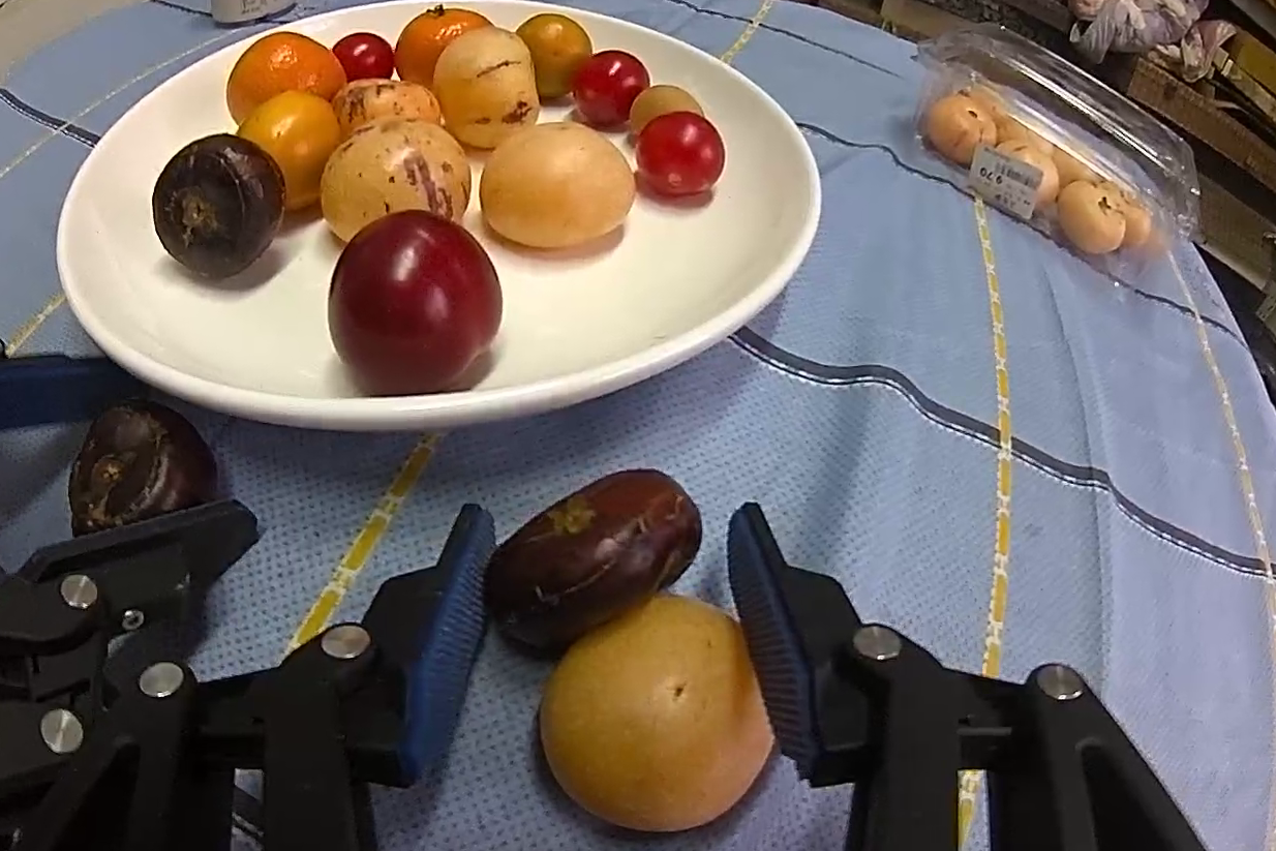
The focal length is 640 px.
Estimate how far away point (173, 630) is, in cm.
10.7
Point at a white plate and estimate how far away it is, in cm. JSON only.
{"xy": [604, 322], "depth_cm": 17.1}
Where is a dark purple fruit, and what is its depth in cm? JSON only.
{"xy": [144, 461], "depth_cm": 11.0}
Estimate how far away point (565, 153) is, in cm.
17.5
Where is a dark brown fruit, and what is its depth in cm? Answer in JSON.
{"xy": [615, 541], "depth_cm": 10.3}
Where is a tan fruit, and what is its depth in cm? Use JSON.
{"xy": [656, 732], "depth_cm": 8.7}
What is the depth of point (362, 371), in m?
0.130
